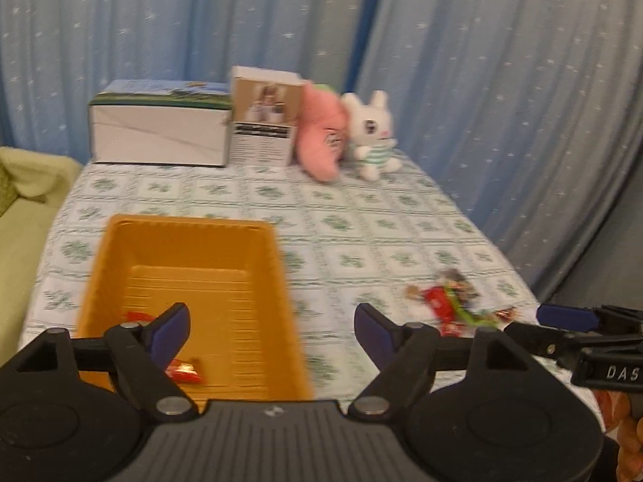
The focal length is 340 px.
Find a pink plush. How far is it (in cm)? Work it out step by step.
Pixel: (323, 117)
Edge pixels: (298, 129), (346, 136)
Span in pixels = sqrt((346 - 298)**2 + (136 - 129)**2) = 49 px
True span ~ 10.6 cm
Distance = focal length * true span / span in pixels = 340 * 10.6 / 49 = 73.6 cm
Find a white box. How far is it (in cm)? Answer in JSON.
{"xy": [142, 121], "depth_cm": 57.7}
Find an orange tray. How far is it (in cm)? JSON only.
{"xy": [222, 268], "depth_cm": 45.3}
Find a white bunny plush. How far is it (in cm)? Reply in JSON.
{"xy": [371, 122], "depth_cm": 66.8}
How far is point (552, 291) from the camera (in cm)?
110.9
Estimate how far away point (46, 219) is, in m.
0.94
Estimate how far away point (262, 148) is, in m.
0.68
